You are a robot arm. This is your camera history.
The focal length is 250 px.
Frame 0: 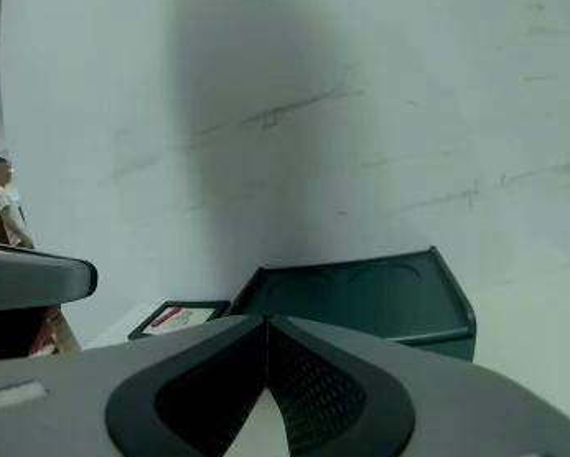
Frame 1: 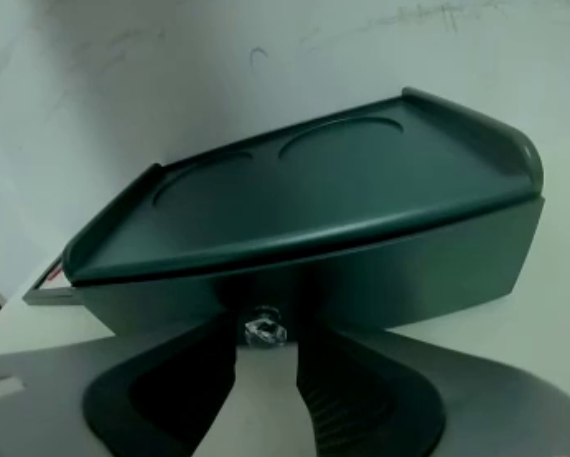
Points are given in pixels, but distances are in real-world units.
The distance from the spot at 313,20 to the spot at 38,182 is 39.6cm.
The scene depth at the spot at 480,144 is 10.0cm.
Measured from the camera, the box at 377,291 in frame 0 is 26.9cm away.
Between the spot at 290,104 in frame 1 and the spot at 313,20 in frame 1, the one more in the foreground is the spot at 313,20 in frame 1.
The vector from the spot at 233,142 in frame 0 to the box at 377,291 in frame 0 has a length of 26.3cm.
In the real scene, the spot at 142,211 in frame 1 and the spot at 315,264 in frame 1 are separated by 11.9cm, point to point.
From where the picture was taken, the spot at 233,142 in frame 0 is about 32.5cm away.
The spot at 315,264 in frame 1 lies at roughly 11.2cm from the camera.
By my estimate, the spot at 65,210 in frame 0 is 51.4cm from the camera.
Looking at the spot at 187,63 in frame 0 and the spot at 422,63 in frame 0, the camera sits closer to the spot at 422,63 in frame 0.
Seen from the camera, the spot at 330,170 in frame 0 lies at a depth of 30.1cm.
